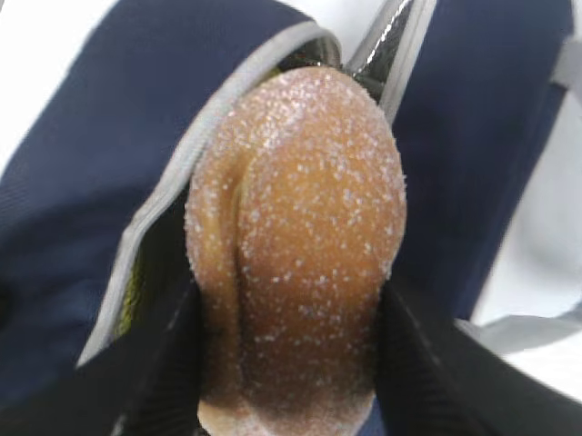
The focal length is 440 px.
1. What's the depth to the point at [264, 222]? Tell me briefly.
Depth: 10.0cm.
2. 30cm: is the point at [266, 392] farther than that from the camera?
no
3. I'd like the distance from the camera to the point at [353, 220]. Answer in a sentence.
It's 10.3cm away.
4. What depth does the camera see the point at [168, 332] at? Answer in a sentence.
The camera is 8.3cm from the point at [168, 332].
